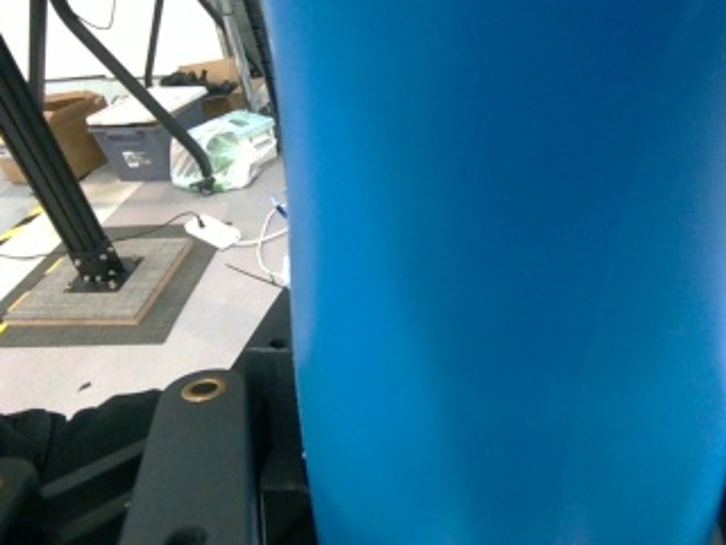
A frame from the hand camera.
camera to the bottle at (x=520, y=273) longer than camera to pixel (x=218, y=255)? No
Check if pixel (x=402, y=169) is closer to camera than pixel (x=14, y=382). Yes
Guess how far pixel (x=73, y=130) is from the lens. Approximately 8.2 ft
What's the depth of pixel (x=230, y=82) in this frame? Approximately 9.7 ft
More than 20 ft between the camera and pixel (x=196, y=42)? No
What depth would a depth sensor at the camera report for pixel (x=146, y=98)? Approximately 6.6 ft
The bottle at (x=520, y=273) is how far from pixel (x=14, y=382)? Approximately 5.5 ft
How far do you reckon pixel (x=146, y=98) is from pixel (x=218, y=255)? Approximately 2.4 ft
